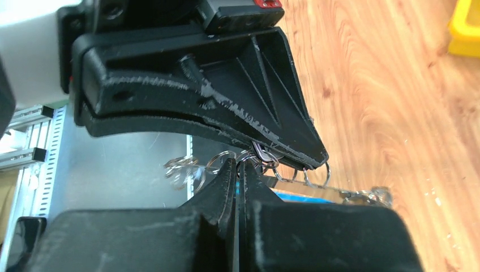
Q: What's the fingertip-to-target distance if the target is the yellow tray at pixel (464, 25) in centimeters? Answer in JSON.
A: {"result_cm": 33.3}
